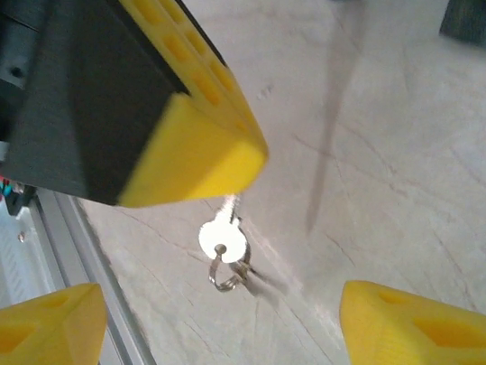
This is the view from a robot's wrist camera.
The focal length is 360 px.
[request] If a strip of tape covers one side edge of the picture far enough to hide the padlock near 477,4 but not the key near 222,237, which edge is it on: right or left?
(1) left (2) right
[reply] 2
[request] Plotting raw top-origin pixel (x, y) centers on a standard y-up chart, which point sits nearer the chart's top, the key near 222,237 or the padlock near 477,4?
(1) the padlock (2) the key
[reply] 2
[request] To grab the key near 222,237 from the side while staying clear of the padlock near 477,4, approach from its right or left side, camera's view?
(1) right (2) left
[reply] 2
